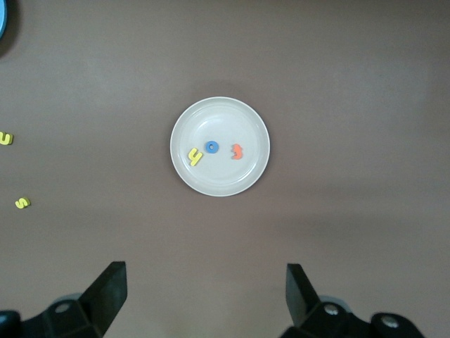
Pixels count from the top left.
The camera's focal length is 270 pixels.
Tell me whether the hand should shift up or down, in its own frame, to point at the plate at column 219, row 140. Move up.
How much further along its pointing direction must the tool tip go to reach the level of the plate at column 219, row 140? It's 0.405 meters.
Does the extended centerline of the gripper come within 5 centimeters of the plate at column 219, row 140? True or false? false
